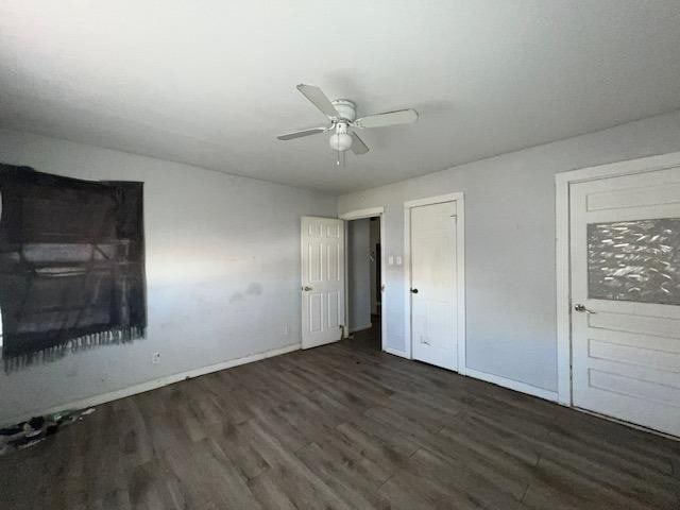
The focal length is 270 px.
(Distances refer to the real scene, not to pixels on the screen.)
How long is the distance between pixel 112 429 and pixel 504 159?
4.30 m

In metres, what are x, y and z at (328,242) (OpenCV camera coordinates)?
(-0.18, -0.20, 4.36)

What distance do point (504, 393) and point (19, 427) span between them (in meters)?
4.22

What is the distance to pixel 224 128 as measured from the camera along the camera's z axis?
221cm

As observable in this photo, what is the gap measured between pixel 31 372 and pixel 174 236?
5.22ft

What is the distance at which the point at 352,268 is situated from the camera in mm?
4957

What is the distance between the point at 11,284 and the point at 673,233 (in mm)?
5083

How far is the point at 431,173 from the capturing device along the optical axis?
11.1ft

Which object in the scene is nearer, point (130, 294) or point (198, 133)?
point (198, 133)

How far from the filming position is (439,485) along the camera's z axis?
1.62 meters

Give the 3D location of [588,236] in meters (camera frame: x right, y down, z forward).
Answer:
(2.12, -0.16, 2.33)

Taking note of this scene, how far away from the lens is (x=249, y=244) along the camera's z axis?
359 centimetres

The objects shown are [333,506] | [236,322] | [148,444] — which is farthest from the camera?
[236,322]

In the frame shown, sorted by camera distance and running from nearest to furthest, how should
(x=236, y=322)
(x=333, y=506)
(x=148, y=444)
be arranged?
(x=333, y=506)
(x=148, y=444)
(x=236, y=322)

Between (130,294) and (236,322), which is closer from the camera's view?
(130,294)

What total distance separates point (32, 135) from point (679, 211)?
202 inches

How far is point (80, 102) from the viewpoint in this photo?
1.85m

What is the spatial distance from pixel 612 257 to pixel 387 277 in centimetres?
232

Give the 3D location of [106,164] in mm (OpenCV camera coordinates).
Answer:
(-2242, -873, 2621)

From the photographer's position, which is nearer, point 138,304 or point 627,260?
point 627,260

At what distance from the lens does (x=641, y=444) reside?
6.39 ft

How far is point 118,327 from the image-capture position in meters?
2.66

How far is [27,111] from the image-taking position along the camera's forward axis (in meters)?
1.95
